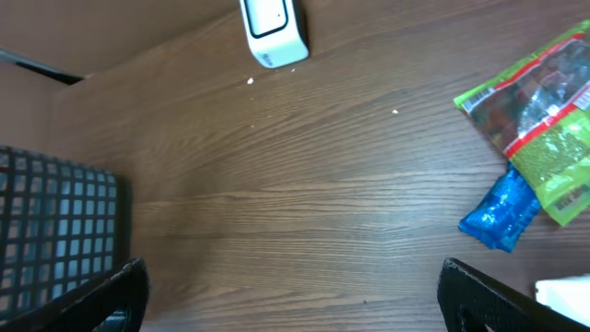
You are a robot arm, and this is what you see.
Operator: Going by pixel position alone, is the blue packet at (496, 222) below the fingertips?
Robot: No.
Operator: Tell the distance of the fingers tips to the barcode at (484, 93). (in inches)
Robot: Approximately 14.5 inches.
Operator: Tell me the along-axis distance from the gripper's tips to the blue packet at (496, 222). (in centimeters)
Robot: The blue packet at (496, 222) is 20.3 centimeters ahead.
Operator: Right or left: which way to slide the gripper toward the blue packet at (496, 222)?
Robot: Right, that's it.
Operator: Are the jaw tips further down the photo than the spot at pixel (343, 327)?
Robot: No.
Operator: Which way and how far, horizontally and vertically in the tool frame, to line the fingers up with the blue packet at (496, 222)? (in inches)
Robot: It's 8.9 inches to the right and 4.9 inches down.
